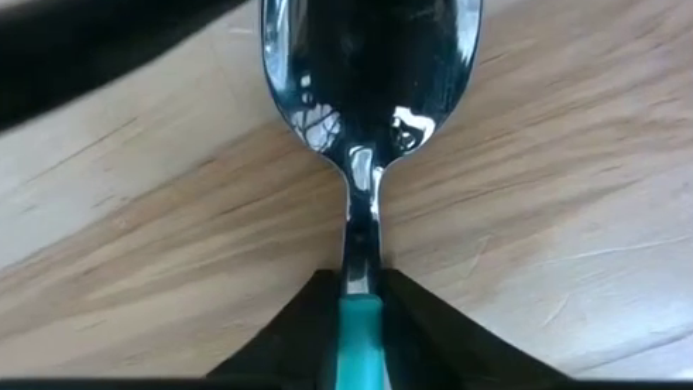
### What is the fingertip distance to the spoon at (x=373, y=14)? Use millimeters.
Roughly 61mm.

